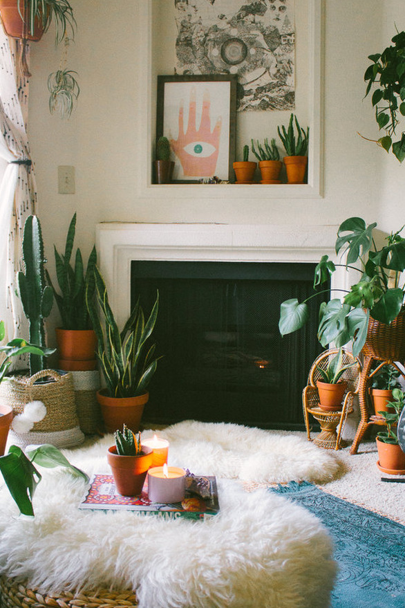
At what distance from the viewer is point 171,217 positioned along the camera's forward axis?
3.19 m

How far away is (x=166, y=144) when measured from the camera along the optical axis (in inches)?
125

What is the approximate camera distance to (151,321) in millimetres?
3084

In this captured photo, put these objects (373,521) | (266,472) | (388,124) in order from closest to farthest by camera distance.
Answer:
1. (373,521)
2. (266,472)
3. (388,124)

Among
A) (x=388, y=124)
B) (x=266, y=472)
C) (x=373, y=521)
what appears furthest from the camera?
(x=388, y=124)

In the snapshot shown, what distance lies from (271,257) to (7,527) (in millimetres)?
2154

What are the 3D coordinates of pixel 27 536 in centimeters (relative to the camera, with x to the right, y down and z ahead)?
(-35, 46, 118)

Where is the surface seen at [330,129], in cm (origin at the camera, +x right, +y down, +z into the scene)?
(65, -88, 306)

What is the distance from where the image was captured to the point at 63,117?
10.7ft

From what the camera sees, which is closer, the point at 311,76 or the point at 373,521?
the point at 373,521

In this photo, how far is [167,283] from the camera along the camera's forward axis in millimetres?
3280

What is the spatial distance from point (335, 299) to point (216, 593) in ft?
6.76

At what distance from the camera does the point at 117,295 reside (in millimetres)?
3238

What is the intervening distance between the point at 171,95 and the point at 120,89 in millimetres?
265

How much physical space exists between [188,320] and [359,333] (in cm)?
110

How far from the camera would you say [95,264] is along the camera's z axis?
10.4 ft

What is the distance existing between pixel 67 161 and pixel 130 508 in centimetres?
236

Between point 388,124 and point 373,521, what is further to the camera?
point 388,124

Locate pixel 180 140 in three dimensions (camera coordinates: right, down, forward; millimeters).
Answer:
(-115, -868, 3260)

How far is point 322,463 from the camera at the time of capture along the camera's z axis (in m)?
2.52

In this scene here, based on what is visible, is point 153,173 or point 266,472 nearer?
point 266,472

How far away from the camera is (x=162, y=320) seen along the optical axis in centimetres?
331

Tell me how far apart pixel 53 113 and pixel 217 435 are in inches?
74.4
